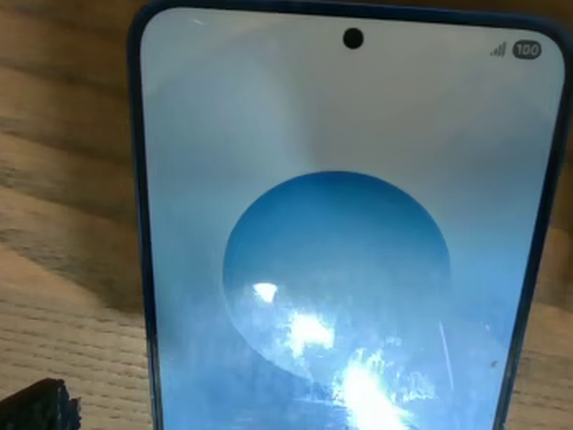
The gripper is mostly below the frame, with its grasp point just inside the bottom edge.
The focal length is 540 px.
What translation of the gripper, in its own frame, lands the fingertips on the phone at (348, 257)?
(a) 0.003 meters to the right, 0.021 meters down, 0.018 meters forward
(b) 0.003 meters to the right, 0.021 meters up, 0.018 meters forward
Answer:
(b)
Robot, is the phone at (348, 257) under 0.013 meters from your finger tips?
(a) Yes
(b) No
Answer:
(b)
